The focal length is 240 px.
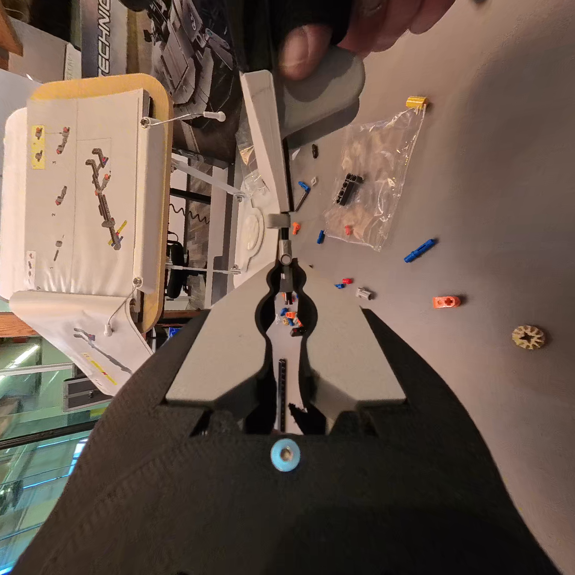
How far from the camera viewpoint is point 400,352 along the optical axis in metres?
0.076

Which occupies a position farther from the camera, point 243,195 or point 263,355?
point 243,195

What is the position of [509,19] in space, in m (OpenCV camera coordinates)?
(0.134, -0.162, 0.145)

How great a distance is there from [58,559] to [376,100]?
1.013 ft

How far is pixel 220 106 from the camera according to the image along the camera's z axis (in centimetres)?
49.1

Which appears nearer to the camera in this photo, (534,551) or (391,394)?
(534,551)

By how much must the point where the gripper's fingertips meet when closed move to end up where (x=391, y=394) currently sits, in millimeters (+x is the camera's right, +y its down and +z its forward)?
(28, 44, -87)

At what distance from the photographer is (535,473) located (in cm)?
12.9

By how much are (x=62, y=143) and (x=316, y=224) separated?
358mm

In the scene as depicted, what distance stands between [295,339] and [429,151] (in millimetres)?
239

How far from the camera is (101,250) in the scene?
31.5cm

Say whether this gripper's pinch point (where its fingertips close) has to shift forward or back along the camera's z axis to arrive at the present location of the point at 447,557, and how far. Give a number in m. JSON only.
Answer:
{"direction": "back", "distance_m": 0.114}

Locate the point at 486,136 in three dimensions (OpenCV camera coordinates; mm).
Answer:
(126, -96, 153)

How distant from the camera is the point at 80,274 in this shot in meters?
0.323

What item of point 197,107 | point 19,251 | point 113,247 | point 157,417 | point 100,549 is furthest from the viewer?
point 197,107

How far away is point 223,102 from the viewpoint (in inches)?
19.36

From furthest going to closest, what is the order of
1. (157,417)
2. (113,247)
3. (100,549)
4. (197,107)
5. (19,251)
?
(197,107) → (19,251) → (113,247) → (157,417) → (100,549)

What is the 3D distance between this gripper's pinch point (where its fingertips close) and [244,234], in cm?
32.1

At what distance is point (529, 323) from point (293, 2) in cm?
19.3

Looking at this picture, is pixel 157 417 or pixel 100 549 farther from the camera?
pixel 157 417

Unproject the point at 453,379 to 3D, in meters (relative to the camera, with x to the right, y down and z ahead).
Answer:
(0.112, 0.063, 0.163)

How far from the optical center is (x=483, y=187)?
15.3 cm

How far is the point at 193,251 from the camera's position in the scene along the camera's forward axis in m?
3.675

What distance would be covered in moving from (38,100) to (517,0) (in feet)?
1.694

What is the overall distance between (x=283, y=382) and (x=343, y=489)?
30.3 centimetres

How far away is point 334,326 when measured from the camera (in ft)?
0.283

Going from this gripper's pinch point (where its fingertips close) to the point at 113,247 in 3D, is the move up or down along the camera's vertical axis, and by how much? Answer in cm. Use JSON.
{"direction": "up", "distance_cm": 3.6}
